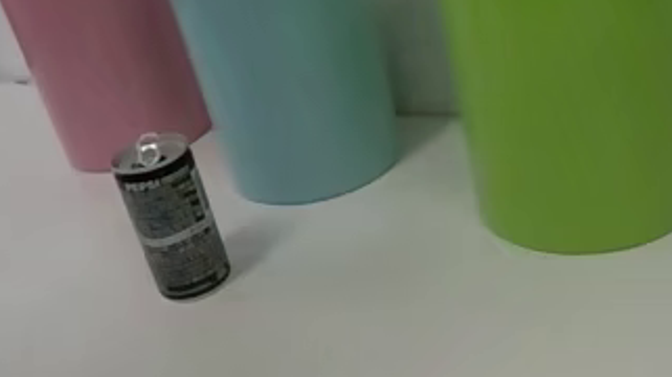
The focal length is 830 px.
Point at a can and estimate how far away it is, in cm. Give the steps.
Location: (168, 218)
Edge pixels: (143, 136), (199, 296)
Apparent span = sqrt((199 - 143)^2 + (296 - 136)^2) = 170 px
Physical span ≈ 11.5 cm
Distance = focal length * physical span / apparent span = 830 * 11.5 / 170 = 56.1 cm
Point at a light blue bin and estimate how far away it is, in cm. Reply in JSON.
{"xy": [285, 38], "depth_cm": 59.3}
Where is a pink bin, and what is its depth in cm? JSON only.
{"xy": [84, 32], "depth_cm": 72.7}
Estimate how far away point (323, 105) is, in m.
0.623
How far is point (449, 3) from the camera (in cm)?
48.8
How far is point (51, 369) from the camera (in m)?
0.526
